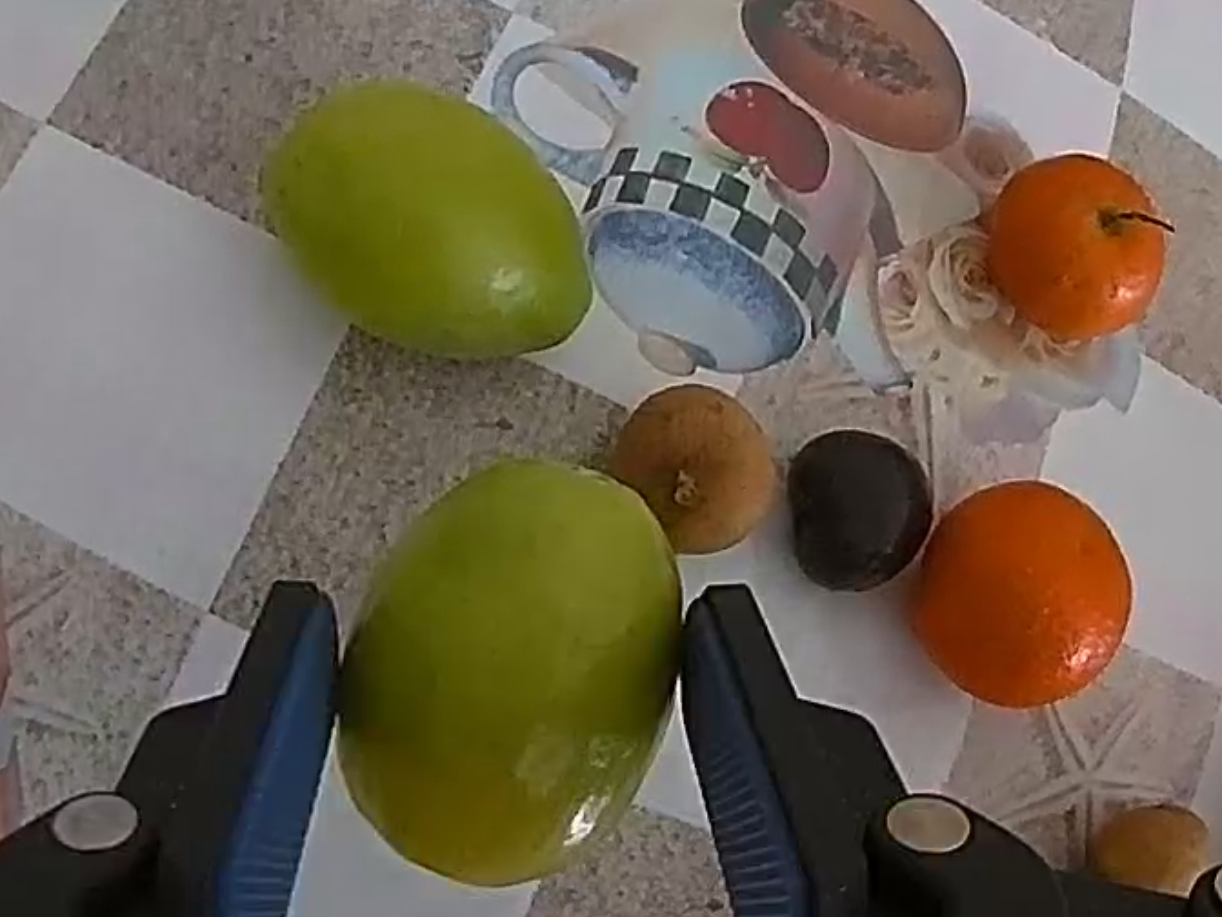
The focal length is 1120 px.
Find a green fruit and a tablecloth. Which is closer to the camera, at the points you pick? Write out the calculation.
Green fruit: at (510, 670), depth ≈ 10.7 cm
Tablecloth: at (42, 348), depth ≈ 17.6 cm
Comparison: 10.7 < 17.6
Closer to the camera: green fruit
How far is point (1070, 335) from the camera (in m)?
0.20
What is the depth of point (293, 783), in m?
0.09
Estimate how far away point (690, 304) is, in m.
0.20
